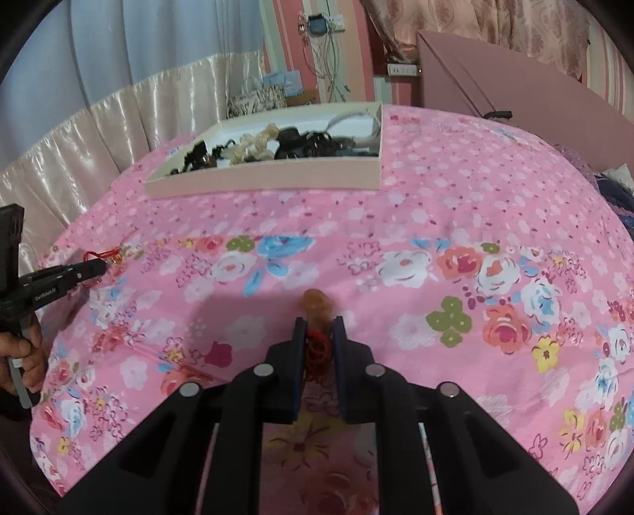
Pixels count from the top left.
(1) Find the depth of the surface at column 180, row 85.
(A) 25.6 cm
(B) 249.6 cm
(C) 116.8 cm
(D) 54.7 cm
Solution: (D)
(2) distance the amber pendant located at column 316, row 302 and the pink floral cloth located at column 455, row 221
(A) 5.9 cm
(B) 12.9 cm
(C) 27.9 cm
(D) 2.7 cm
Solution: (B)
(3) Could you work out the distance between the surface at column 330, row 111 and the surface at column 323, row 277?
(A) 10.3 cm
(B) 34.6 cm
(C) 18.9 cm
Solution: (B)
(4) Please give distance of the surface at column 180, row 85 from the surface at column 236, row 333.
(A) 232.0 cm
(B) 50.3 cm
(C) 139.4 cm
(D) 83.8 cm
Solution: (D)
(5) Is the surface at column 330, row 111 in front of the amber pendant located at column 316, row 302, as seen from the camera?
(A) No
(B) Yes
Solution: (A)
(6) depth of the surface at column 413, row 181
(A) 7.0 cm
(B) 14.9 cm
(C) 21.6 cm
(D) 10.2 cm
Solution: (C)
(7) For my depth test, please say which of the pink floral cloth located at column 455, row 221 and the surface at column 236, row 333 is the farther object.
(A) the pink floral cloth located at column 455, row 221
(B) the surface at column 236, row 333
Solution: (A)
